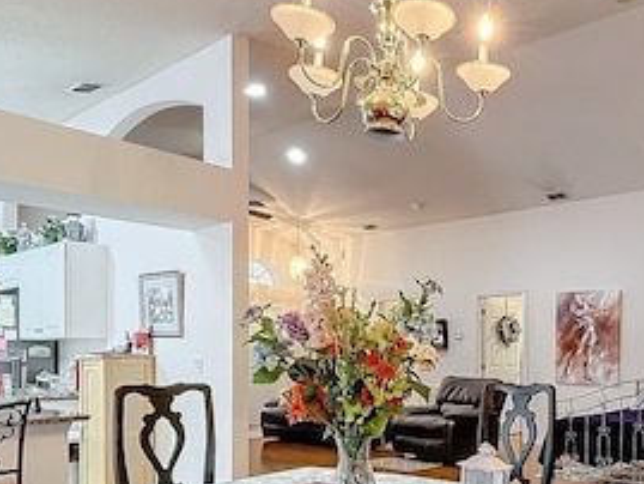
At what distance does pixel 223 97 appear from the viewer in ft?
18.4

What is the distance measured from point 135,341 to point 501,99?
13.3 feet

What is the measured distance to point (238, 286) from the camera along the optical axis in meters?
5.49

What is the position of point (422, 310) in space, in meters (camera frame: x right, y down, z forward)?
(0.29, 0.20, 1.96)

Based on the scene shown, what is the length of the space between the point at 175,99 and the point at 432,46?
2100 millimetres

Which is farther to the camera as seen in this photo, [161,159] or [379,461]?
[379,461]

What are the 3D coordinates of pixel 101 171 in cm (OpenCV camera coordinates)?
(-135, -41, 506)

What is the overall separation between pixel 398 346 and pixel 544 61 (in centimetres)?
479

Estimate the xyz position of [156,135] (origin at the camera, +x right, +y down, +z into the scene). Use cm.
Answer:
(-164, -106, 827)

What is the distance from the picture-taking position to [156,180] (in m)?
5.17

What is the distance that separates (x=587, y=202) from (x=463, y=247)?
6.75 ft

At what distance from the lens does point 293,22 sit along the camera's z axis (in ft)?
9.09

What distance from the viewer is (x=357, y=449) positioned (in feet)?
6.51

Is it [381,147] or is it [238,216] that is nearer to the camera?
[238,216]

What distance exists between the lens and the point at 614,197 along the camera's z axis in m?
8.05

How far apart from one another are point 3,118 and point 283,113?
3.54 m

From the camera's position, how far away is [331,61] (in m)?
6.52

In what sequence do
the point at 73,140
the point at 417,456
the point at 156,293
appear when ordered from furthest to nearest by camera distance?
the point at 417,456 → the point at 156,293 → the point at 73,140

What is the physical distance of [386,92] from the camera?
2.77 m

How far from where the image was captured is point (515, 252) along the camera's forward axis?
9.12 metres

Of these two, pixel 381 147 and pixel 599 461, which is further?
pixel 381 147

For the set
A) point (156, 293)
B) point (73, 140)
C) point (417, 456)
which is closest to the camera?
point (73, 140)

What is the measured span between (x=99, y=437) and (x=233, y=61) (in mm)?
2912
